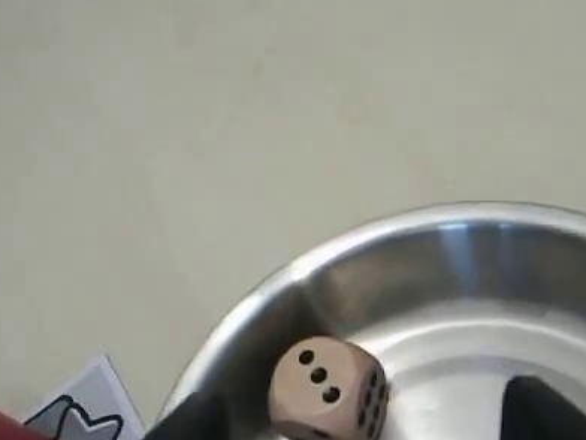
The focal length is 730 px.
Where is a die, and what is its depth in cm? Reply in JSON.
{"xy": [328, 385], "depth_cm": 22.3}
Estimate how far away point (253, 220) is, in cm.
30.6
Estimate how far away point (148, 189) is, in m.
0.33
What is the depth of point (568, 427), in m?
0.10
